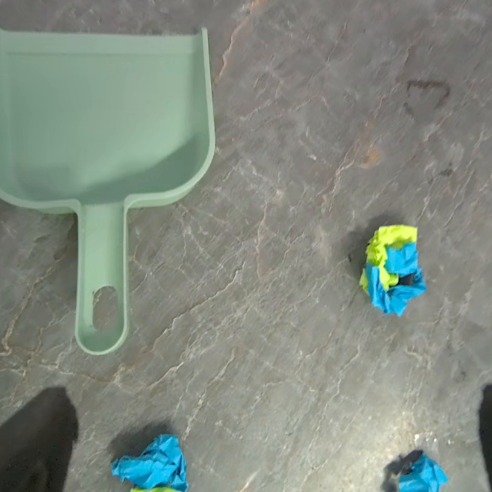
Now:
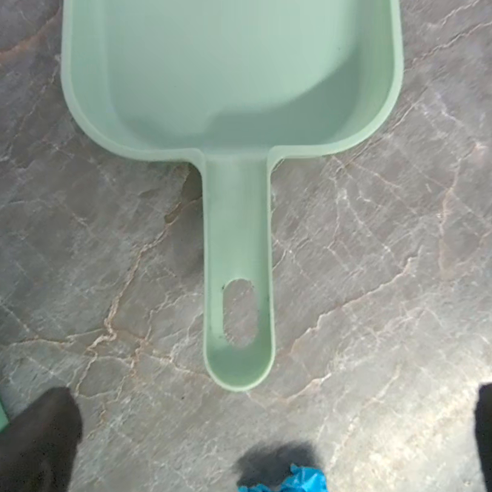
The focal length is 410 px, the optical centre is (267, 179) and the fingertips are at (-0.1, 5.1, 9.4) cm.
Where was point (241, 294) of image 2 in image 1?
[106, 297]
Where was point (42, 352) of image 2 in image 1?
out of view
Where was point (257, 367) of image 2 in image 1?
[114, 340]
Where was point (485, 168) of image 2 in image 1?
[283, 206]
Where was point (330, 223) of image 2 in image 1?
[179, 251]
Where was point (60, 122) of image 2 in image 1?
out of view
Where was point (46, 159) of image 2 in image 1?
out of view
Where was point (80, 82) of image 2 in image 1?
out of view
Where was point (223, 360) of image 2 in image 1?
[91, 341]
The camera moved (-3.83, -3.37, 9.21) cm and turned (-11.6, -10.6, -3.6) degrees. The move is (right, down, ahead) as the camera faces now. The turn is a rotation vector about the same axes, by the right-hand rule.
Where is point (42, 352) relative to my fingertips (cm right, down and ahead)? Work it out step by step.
Same point in image 1: out of view, so can't triangulate
Estimated depth ≈ 18.9 cm
Right of the camera ≈ -10.5 cm
Down from the camera ≈ 7.5 cm
From the fingertips = (right, down, depth) − fingertips = (-10.5, 7.5, 18.9) − (-0.1, 5.1, 9.4) = (-10.4, 2.4, 9.5) cm
Between the fingers? no
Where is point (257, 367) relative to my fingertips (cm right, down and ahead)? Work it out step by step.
Same point in image 1: (114, 340)
Lens distortion: small
Corrected for the turn = (114, 340) rotated by (11.6, 10.6, 3.6) degrees = (195, 238)
Disparity in y = 238 − 367 = -129 px
Pixels from centre = 238 − 179 = 59 px
Depth = (focal length × move down − pixels from centre × move ahead) / disparity = (410 × (-3.37) − 59 × 9.21) / (-129) = (-1381.7 − 543.39) / (-129) = -1925.09 / (-129) = 14.9 cm
Right of the camera ≈ -0.4 cm
Down from the camera ≈ 6.4 cm
From the fingertips = (right, down, depth) − fingertips = (-0.4, 6.4, 14.9) − (-0.1, 5.1, 9.4) = (-0.3, 1.3, 5.5) cm
Between the fingers? no
